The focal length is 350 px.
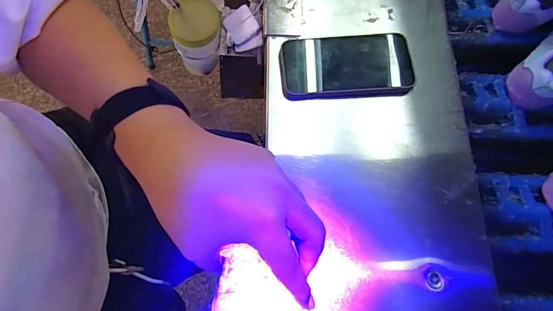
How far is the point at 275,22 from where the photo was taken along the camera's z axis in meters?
0.475

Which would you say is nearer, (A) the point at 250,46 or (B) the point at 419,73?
(B) the point at 419,73

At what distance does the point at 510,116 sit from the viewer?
0.517 m

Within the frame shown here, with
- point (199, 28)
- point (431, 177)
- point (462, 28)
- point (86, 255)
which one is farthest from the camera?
point (462, 28)

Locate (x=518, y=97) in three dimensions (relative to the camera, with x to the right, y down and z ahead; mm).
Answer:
(310, -78, 498)

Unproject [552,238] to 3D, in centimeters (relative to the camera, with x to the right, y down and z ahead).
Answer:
(32.7, 9.7, 48.1)

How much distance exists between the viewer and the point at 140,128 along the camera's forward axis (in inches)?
9.19

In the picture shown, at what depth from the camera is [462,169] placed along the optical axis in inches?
17.79

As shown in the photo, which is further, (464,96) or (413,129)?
(464,96)

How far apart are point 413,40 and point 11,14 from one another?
0.456m

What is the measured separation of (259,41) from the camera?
510mm

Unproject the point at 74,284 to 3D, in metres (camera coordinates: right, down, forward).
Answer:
(-0.196, 0.124, 0.330)

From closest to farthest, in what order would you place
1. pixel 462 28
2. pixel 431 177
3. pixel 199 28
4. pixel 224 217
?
pixel 224 217, pixel 431 177, pixel 199 28, pixel 462 28

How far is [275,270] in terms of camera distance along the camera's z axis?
0.806ft

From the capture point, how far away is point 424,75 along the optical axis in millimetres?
466

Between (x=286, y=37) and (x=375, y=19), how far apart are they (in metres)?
0.129

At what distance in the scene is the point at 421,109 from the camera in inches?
18.08

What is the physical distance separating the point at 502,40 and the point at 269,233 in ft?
1.685

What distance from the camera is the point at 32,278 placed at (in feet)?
0.902

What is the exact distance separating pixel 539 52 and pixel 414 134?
0.214m

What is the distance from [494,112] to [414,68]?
0.457 feet

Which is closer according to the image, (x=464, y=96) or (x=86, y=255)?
(x=86, y=255)

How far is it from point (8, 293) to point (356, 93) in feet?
1.319
